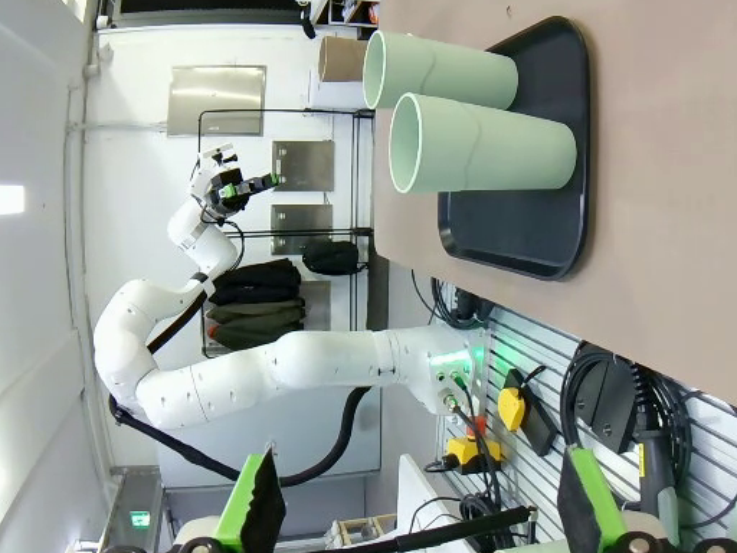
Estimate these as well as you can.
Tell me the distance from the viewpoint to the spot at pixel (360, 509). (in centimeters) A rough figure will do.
Roughly 475 centimeters.
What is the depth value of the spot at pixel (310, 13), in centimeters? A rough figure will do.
Roughly 331 centimeters.
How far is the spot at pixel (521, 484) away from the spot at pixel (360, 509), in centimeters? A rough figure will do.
Roughly 439 centimeters.
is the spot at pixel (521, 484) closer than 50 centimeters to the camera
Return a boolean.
False
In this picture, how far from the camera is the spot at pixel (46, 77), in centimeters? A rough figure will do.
Roughly 306 centimeters.
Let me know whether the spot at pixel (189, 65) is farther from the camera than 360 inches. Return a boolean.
False
